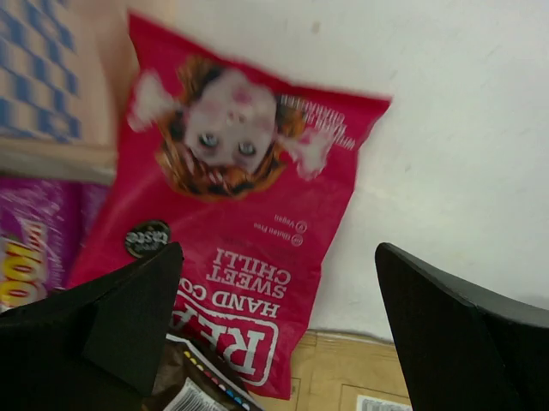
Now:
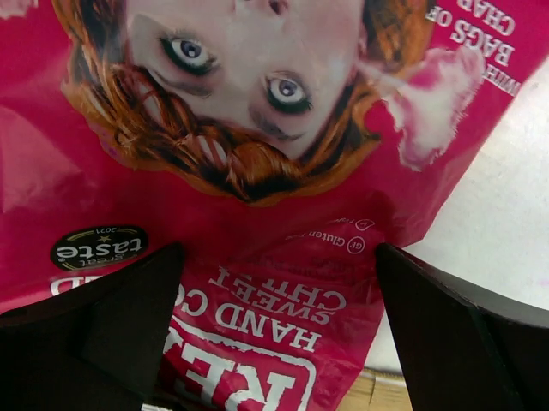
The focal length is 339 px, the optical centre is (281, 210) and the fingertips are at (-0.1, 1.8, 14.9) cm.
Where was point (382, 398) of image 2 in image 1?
[322, 347]
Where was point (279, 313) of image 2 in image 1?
[252, 291]
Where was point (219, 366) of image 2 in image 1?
[217, 330]
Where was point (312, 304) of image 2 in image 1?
[271, 278]
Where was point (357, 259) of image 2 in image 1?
[297, 249]
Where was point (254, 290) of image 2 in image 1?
[236, 274]
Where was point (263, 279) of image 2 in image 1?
[242, 264]
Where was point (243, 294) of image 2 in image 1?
[230, 278]
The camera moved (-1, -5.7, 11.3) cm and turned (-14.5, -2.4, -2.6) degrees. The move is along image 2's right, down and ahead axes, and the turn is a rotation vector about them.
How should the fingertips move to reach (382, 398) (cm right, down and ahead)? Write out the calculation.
Match in image 1: (322, 347)
Lens distortion: small
Corrected for the turn = (322, 347) rotated by (14.5, 2.4, 2.6) degrees = (329, 257)
Disparity in y = 257 - 398 = -141 px
Pixels from centre = 257 - 210 = 47 px
Depth = (focal length * move down - pixels from centre * move ahead) / disparity = (339 * (-5.7) - 47 * 11.3) / (-141) = (-1932.3 - 531.1) / (-141) = -2463.4 / (-141) = 17.5 cm
Right of the camera: about 5.2 cm
Down from the camera: about 9.9 cm
Offset = (right, down, depth) - fingertips = (5.2, 9.9, 17.5) - (-0.1, 1.8, 14.9) = (5.3, 8.1, 2.6) cm
Is that point where the fingertips would close? no
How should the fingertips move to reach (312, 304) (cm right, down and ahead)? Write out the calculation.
Match in image 1: (271, 278)
Lens distortion: small
Corrected for the turn = (271, 278) rotated by (14.5, 2.4, 2.6) degrees = (284, 191)
Disparity in y = 191 - 304 = -113 px
Pixels from centre = 191 - 210 = -19 px
Depth = (focal length * move down - pixels from centre * move ahead) / disparity = (339 * (-5.7) - (-19) * 11.3) / (-113) = (-1932.3 - (-214.7)) / (-113) = -1717.6 / (-113) = 15.2 cm
Right of the camera = (x - centre x) * depth / focal length = (312 - 281) * 15.2 / 339 = 1.4 cm
Down from the camera = (y - centre y) * depth / focal length = (304 - 210) * 15.2 / 339 = 4.2 cm
Offset = (right, down, depth) - fingertips = (1.4, 4.2, 15.2) - (-0.1, 1.8, 14.9) = (1.5, 2.4, 0.3) cm
Is that point where the fingertips would close? maybe
